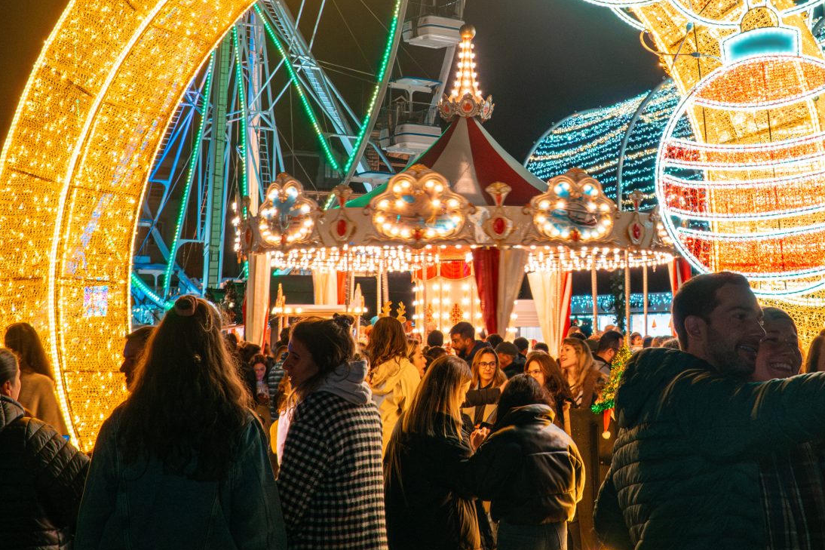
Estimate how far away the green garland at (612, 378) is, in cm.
678.1
